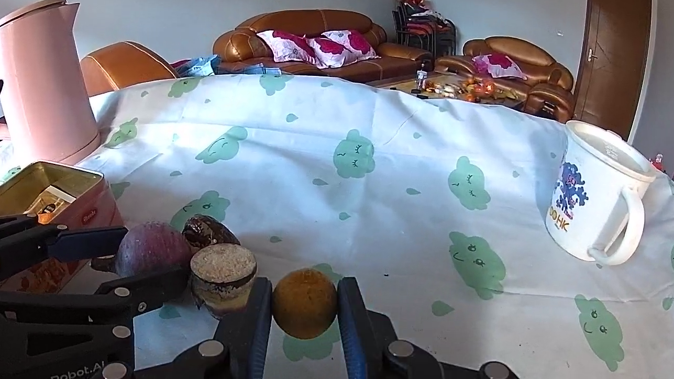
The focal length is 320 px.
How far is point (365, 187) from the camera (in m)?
0.284
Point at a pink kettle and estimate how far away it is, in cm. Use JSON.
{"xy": [42, 85], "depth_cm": 28.1}
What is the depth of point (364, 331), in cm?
8.7
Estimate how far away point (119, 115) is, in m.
0.415
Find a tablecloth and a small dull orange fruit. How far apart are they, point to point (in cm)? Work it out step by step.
Tablecloth: pixel (403, 210), depth ≈ 25.5 cm
Small dull orange fruit: pixel (305, 303), depth ≈ 10.6 cm
Offset in the image plane ≈ 8.7 cm
Depth offset = 25.5 - 10.6 = 14.9 cm
Total distance = √(offset in the image plane² + depth offset²) = √(8.7² + 14.9²) = 17.3 cm
